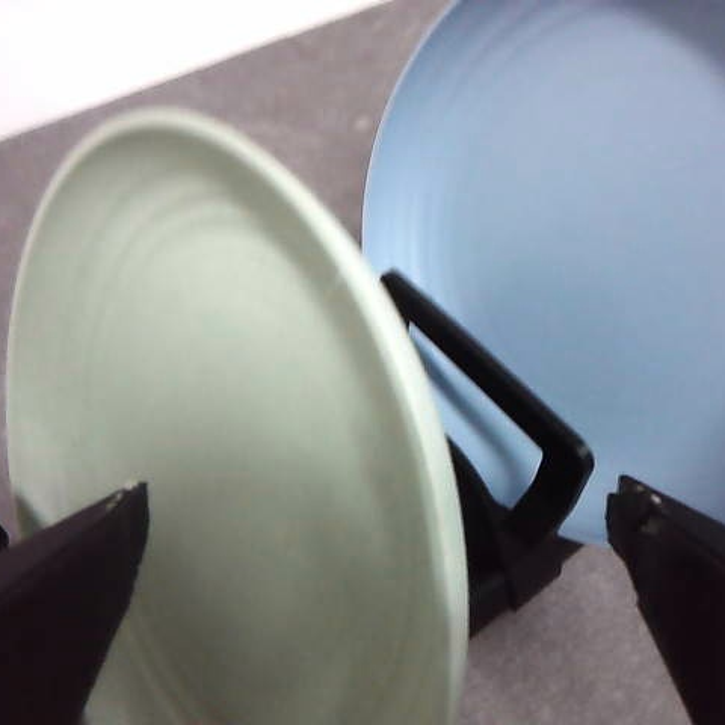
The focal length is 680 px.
left or right the blue plate located at 629,256 - Right
left or right the black rack divider located at 564,465 - Right
left or right the green plate located at 219,453 - Left
the blue plate located at 629,256 height off gripper centerline, wrist view - 2.4 cm up
